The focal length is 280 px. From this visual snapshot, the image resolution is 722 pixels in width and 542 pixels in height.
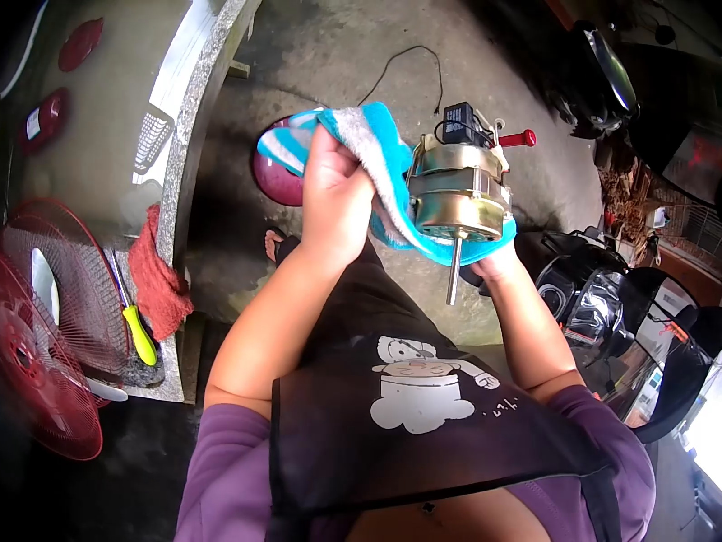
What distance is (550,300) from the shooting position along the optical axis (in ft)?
3.899

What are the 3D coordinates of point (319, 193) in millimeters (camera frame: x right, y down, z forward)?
(-33, -61, 213)

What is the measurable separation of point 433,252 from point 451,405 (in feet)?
0.477

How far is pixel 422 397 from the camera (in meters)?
0.221

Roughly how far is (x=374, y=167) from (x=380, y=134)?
0.026 m

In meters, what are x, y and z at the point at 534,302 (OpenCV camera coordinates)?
(0.222, 0.039, 0.307)

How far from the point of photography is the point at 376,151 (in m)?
0.190

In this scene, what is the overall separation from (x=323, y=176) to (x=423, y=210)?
0.088m

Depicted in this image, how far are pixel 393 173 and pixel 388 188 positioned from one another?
0.012 meters

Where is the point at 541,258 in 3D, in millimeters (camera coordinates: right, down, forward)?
(949, -70, 1246)

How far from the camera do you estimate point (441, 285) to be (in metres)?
1.732

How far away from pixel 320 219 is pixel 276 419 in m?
0.166

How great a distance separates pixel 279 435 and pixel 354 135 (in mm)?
236

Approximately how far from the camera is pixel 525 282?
30.7 centimetres

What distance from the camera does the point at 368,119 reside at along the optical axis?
0.629 feet

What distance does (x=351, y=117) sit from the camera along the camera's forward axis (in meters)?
0.197

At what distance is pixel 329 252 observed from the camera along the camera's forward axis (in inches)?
8.96

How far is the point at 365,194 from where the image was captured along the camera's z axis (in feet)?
0.685
